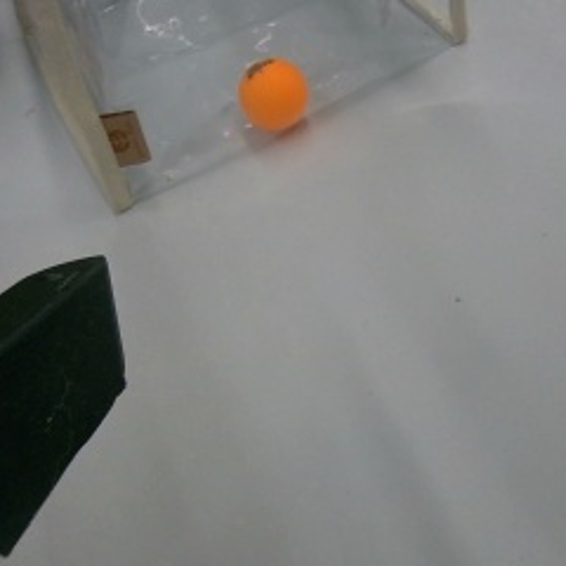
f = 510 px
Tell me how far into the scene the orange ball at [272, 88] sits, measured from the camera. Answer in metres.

0.285

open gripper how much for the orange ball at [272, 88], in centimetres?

3.9

